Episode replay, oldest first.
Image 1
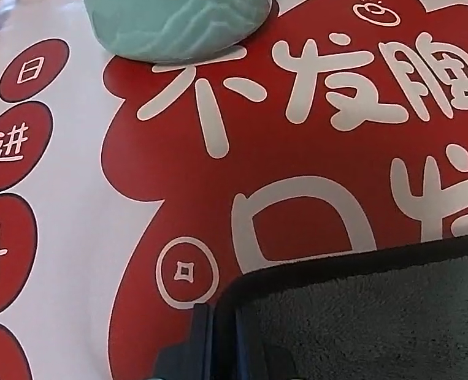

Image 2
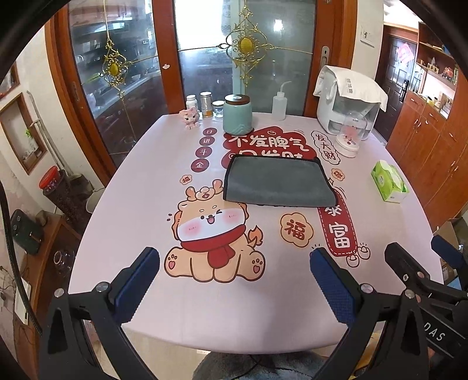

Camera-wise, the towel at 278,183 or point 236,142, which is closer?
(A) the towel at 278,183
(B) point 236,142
(A)
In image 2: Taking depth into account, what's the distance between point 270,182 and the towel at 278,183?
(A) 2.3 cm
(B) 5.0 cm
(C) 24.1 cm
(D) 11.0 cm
(A)
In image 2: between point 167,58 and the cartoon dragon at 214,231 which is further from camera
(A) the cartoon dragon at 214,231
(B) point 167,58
(B)
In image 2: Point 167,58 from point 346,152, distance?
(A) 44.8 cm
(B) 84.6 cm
(B)
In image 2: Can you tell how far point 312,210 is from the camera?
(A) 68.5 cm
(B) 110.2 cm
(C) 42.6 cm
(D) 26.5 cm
(C)
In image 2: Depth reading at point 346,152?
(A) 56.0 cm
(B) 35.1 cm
(A)
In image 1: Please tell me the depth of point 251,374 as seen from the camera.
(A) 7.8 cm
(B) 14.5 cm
(A)
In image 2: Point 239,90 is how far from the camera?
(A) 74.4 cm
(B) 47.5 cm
(A)
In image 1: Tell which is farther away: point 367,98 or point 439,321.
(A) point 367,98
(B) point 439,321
(A)
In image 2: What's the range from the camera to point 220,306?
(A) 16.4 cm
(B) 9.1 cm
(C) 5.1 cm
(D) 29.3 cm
(D)
